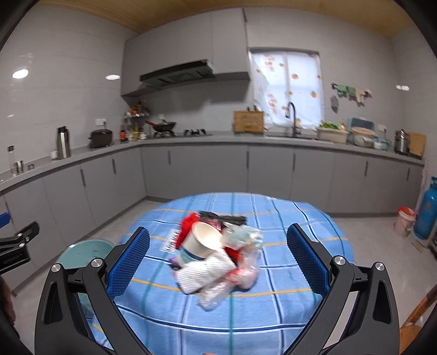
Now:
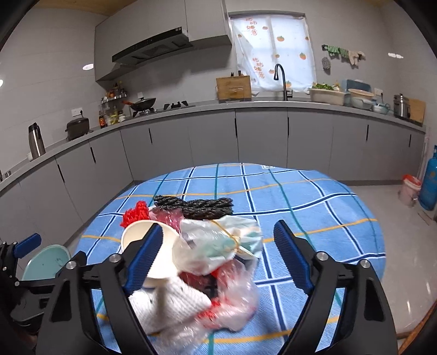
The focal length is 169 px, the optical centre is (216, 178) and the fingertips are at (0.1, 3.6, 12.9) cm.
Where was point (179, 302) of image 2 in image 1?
[221, 263]
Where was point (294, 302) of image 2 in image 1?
[280, 279]
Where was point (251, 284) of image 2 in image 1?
[256, 261]
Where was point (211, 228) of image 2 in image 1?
[238, 227]
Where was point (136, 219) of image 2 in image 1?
[193, 223]
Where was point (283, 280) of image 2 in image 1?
[274, 267]
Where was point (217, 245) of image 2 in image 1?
[242, 235]
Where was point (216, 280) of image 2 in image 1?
[237, 257]
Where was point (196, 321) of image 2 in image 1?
[225, 278]
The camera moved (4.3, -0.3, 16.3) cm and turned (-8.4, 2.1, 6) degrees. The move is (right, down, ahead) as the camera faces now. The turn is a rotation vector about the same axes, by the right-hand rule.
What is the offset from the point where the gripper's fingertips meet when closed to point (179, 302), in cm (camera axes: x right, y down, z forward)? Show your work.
In image 1: (221, 263)
Lens distortion: too large to triangulate
Estimated depth: about 11.3 cm
Right of the camera: about -3.1 cm
Down from the camera: about 10.5 cm
Offset = (right, down, depth) - fingertips = (-3.1, 10.5, 11.3) - (0.1, 3.6, 12.9) = (-3.2, 6.9, -1.6) cm
If I closed now, would that point be between the fingertips? no
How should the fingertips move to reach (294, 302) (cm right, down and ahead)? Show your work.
In image 1: (280, 279)
Lens distortion: too large to triangulate
Estimated depth: about 14.3 cm
Right of the camera: about 9.3 cm
Down from the camera: about 14.7 cm
Offset = (right, down, depth) - fingertips = (9.3, 14.7, 14.3) - (0.1, 3.6, 12.9) = (9.2, 11.1, 1.4) cm
If I closed now, would that point be between the fingertips? no
